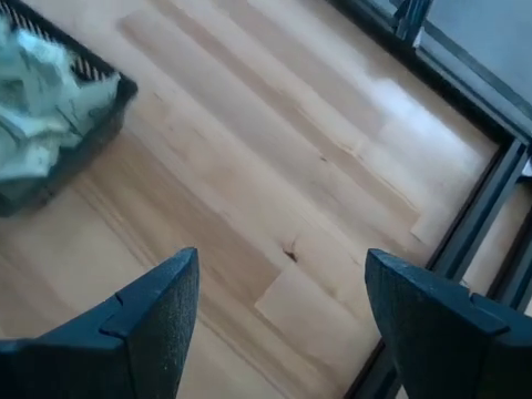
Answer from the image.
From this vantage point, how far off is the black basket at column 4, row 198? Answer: 20.5 cm
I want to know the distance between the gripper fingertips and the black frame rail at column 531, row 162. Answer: 33.3 cm
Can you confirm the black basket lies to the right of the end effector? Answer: no
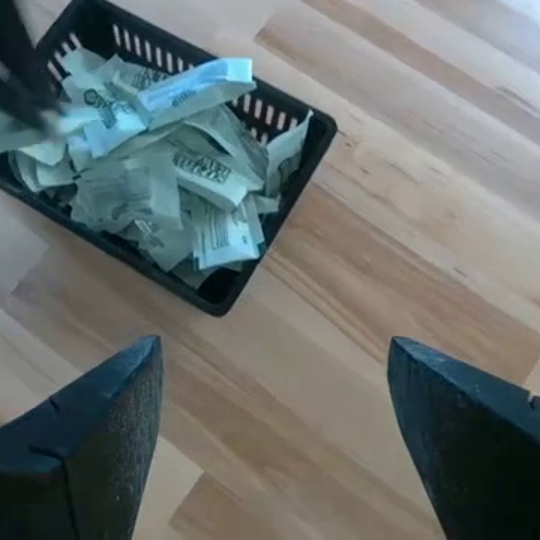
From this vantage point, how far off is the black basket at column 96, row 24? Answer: 26.3 cm
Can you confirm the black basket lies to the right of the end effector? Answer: no
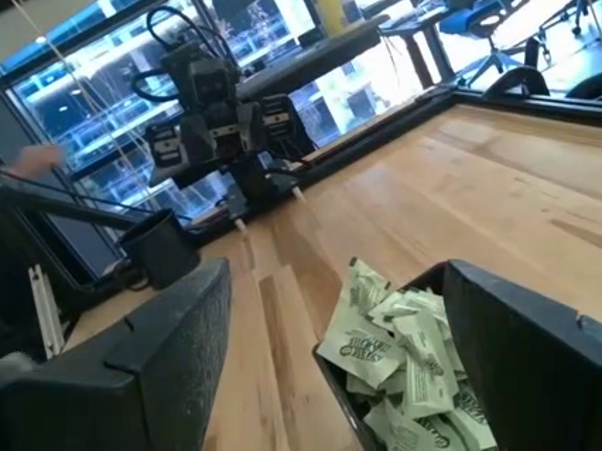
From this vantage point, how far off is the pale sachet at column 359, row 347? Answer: 28.9 cm
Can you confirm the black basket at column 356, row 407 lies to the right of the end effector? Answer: yes
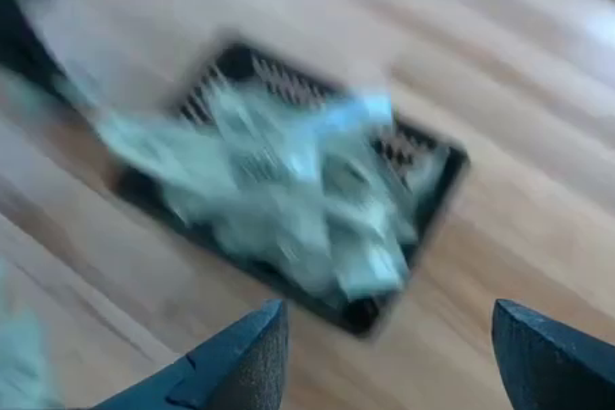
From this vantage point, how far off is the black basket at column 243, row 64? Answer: 25.6 cm
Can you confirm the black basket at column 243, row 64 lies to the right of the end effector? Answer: no
